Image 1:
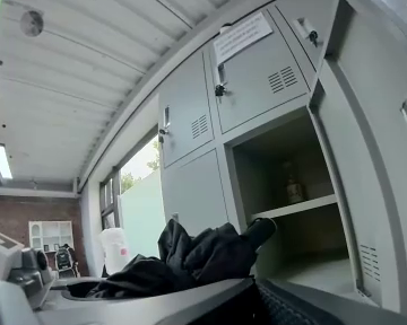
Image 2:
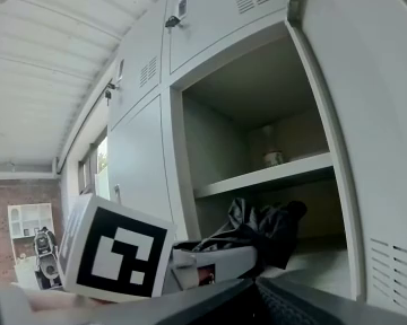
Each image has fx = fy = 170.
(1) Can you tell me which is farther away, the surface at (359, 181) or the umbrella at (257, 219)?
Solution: The umbrella at (257, 219)
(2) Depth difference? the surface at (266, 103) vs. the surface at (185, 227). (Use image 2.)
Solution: 0.167 meters
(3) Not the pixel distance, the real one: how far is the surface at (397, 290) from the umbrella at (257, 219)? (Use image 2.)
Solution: 0.193 meters
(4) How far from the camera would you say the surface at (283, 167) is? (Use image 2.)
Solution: 0.233 meters
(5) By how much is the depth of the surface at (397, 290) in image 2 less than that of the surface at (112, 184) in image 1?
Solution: 3.195 meters
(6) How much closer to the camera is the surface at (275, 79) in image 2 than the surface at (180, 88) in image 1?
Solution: 0.355 meters
